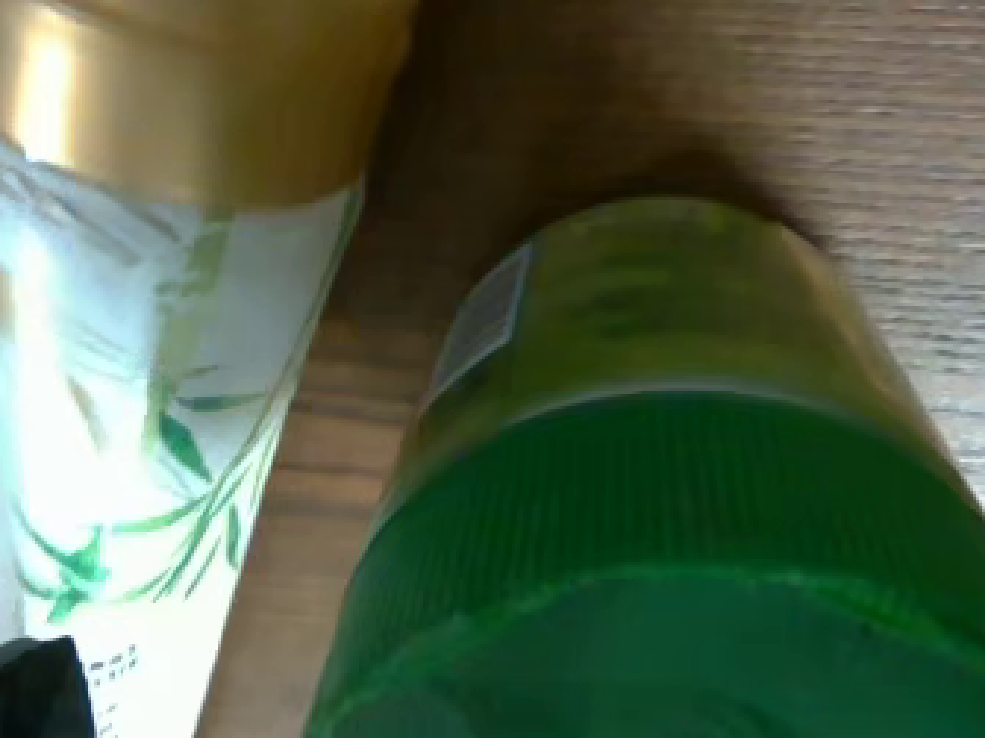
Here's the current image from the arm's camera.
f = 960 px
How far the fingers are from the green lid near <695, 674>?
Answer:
Roughly 3.0 cm.
